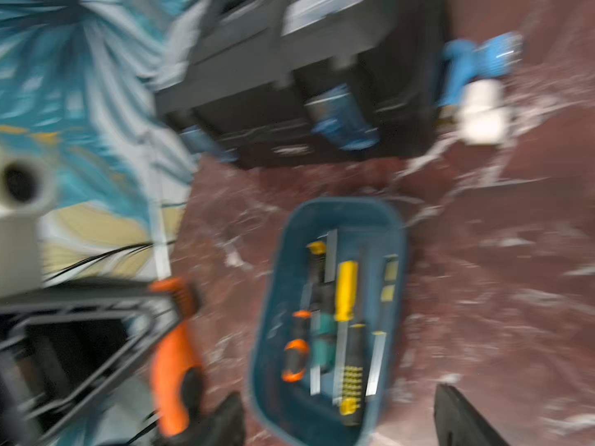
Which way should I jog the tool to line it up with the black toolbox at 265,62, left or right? Left, no doubt.
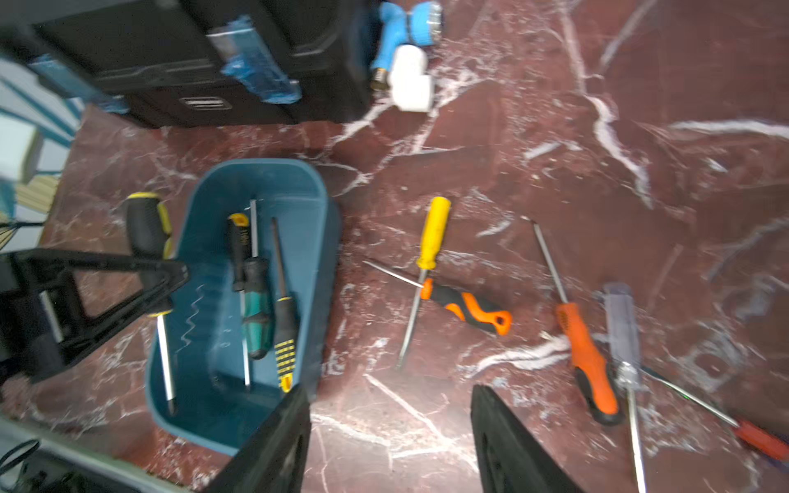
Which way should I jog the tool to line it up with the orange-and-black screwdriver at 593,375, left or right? Right, no doubt.
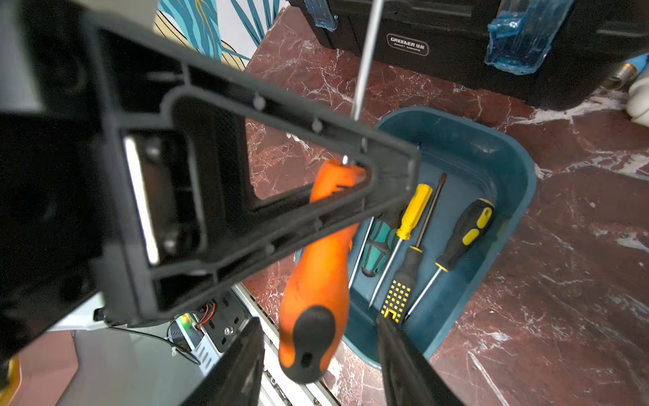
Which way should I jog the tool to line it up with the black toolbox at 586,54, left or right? Right, no doubt.
